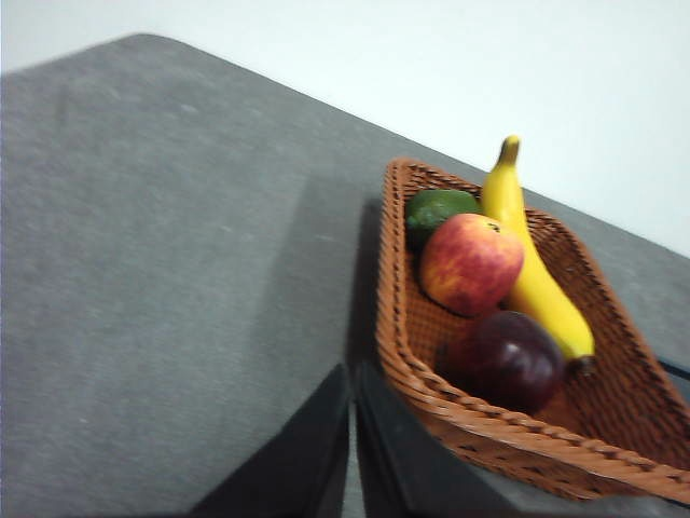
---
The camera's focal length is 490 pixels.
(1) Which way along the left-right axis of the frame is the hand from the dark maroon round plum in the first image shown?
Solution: left
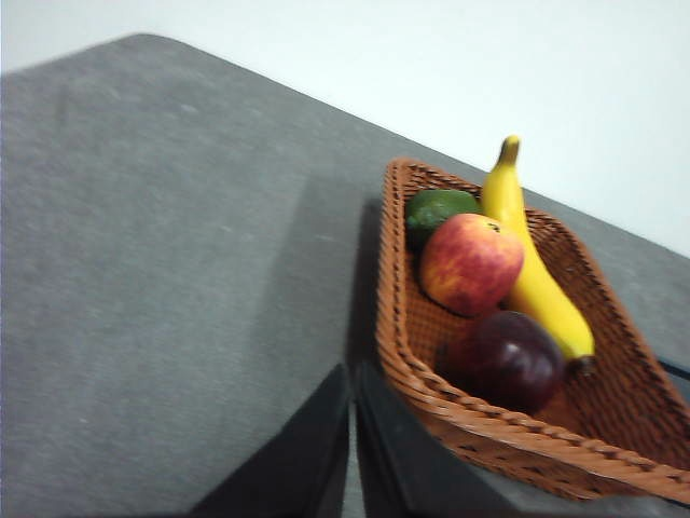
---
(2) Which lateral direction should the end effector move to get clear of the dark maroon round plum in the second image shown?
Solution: left
